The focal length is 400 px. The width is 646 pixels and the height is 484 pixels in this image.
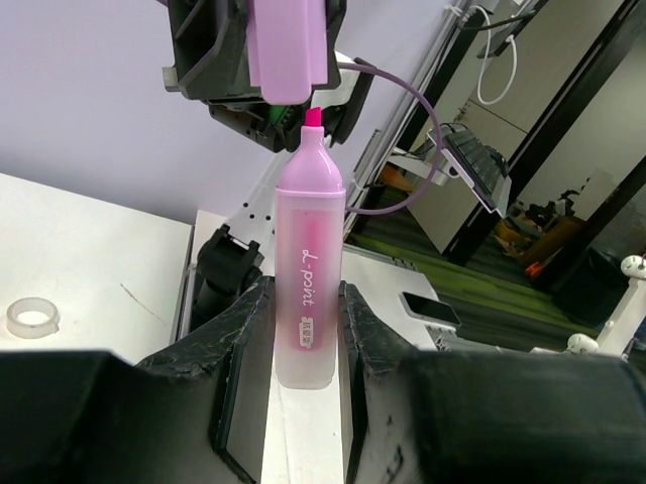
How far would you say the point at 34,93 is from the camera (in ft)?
2.13

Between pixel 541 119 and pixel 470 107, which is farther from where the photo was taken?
pixel 470 107

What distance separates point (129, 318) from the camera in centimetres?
54.8

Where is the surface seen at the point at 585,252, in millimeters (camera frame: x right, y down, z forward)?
(2576, 68, 3846)

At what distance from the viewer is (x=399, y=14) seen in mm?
668

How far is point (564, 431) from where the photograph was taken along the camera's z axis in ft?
0.10

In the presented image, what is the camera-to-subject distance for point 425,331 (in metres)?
0.84

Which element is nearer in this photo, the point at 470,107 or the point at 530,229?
the point at 470,107

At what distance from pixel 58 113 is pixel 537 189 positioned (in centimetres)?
425.6

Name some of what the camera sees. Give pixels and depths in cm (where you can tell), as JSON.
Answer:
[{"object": "pink highlighter", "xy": [306, 272], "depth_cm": 13.5}, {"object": "clear tape roll", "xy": [30, 319]}]

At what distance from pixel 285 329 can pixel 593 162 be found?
4.45 metres

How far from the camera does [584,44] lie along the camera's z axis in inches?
112.16

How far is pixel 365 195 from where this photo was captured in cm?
84.1

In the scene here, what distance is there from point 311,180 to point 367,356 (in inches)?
2.64

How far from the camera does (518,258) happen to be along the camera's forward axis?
4.45 m

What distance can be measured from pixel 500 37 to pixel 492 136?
125.01 inches

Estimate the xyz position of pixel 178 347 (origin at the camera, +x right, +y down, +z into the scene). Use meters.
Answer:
(-0.031, 0.022, 0.084)

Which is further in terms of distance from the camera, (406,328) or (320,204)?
(406,328)
